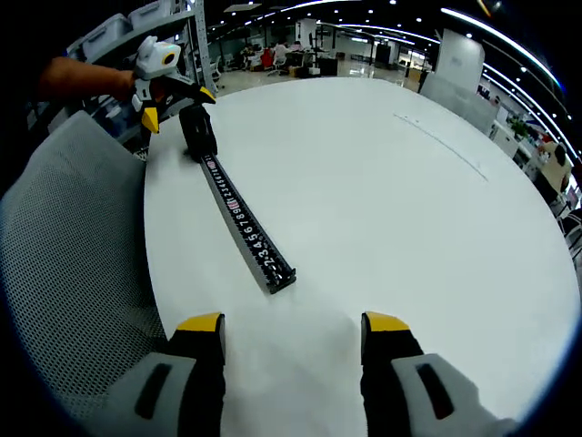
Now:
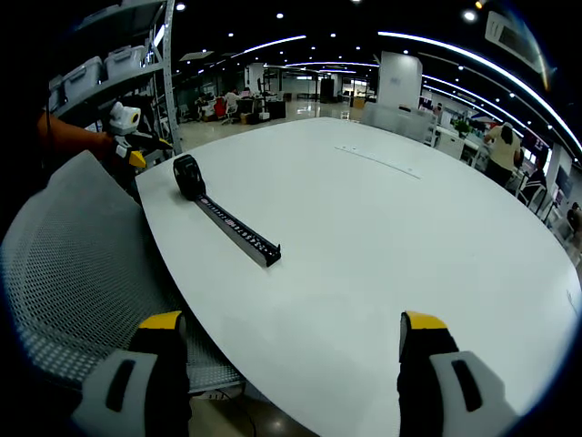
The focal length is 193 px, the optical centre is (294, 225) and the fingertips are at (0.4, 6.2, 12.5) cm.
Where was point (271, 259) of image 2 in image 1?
[279, 284]
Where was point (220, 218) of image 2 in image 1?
[222, 195]
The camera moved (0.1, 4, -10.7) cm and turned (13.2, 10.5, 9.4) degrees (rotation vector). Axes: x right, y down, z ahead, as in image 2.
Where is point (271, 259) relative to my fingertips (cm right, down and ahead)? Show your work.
Match in image 1: (279, 284)
Lens distortion: small
Corrected for the turn = (279, 284) rotated by (-13.2, -10.5, -9.4) degrees = (254, 345)
Shift in y = 345 - 259 = 86 px
Pixels from centre = 345 - 225 = 120 px
Depth = (focal length × move down - pixels from centre × move ahead) / shift = (193 × 4 - 120 × (-10.7)) / 86 = (772 - (-1284)) / 86 = 2056 / 86 = 23.9 cm
Right of the camera = (x - centre x) × depth / focal length = (271 - 294) × 23.9 / 193 = -2.8 cm
Down from the camera = (y - centre y) × depth / focal length = (259 - 225) × 23.9 / 193 = 4.2 cm
Offset = (right, down, depth) - fingertips = (-2.8, 4.2, 23.9) - (0.4, 6.2, 12.5) = (-3.2, -2.0, 11.4) cm
Is that point where the fingertips would close? no
